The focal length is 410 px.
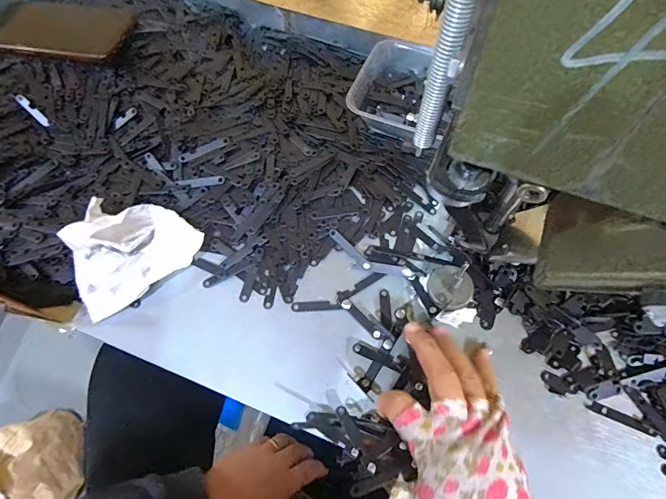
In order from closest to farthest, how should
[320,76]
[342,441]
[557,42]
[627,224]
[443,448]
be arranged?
[557,42] < [627,224] < [443,448] < [342,441] < [320,76]

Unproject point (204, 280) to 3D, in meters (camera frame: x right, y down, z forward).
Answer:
(-0.117, 0.028, 0.377)

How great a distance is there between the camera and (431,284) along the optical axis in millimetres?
358

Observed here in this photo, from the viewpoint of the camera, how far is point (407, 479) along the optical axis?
0.278 m

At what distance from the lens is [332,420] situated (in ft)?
1.037

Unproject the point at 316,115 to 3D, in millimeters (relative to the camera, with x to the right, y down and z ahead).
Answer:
(-17, -142, 432)

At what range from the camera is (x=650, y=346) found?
1.064 ft

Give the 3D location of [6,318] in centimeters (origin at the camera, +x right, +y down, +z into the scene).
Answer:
(-93.9, 20.0, 121.9)

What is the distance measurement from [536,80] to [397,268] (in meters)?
0.270

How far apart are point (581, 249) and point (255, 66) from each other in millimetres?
399

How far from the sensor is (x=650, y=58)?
3.64 inches

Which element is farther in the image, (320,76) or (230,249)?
(320,76)

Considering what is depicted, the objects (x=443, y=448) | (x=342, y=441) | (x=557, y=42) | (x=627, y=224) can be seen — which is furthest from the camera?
(x=342, y=441)

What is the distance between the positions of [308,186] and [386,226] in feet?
0.285

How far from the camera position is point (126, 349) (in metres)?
0.353

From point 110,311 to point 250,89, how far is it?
0.862 ft

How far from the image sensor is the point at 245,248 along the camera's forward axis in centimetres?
38.4

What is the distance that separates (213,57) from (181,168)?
0.147 meters

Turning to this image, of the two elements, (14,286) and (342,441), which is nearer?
(342,441)

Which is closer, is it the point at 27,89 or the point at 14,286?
the point at 14,286

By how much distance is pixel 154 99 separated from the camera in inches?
17.31

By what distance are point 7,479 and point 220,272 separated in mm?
991

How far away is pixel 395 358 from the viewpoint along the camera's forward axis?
1.115ft
